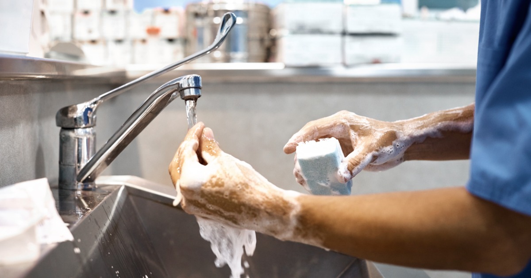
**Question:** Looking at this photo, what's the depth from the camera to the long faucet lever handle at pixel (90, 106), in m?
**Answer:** ~0.858 m

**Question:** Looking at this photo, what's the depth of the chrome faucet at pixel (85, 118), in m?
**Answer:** ~0.858 m

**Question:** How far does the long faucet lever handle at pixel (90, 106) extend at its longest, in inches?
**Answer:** ~10.0 in

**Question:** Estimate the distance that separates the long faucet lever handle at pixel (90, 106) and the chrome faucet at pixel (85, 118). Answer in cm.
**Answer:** ~1.5 cm

